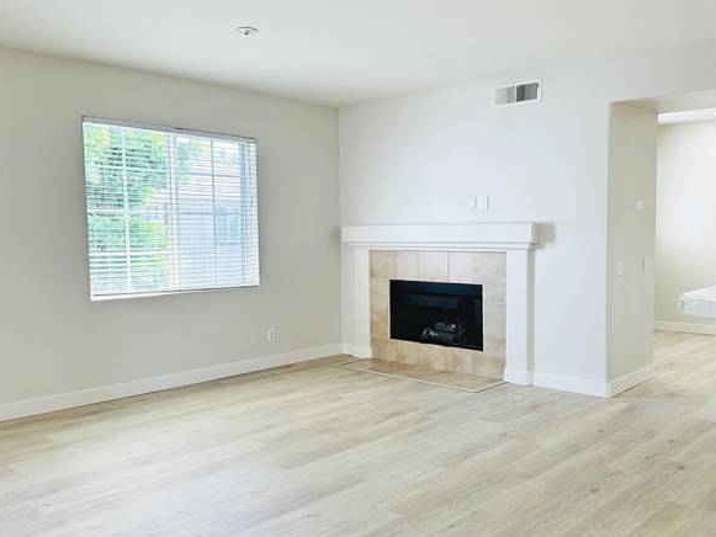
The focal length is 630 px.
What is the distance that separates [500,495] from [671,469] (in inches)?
41.9

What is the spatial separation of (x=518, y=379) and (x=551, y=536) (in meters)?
2.80

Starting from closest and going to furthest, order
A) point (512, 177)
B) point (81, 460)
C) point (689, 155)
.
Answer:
point (81, 460)
point (512, 177)
point (689, 155)

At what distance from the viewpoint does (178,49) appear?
4.46 metres

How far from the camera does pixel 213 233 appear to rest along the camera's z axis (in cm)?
562

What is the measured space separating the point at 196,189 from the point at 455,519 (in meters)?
3.67

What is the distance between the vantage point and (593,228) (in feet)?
16.6

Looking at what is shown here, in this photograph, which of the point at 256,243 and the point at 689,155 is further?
the point at 689,155

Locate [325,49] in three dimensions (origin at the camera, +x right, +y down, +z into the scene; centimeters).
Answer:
(-23, -158, 455)

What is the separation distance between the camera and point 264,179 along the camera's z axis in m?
6.07

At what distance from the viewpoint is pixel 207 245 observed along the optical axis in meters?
5.58

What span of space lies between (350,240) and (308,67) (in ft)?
6.92

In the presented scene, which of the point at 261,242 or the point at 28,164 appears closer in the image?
the point at 28,164

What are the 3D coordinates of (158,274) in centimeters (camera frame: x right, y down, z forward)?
(-166, 5, 519)

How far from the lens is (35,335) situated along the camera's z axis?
449cm

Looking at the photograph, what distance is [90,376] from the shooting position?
482 cm

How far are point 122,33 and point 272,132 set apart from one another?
2188 mm

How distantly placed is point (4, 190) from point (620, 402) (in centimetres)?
476

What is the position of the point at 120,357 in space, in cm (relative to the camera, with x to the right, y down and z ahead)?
(-191, 72, 500)

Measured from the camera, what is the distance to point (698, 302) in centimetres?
223

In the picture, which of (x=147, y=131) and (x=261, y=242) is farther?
(x=261, y=242)

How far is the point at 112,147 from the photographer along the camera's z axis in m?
4.88

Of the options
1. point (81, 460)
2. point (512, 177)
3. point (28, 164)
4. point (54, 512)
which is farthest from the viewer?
point (512, 177)
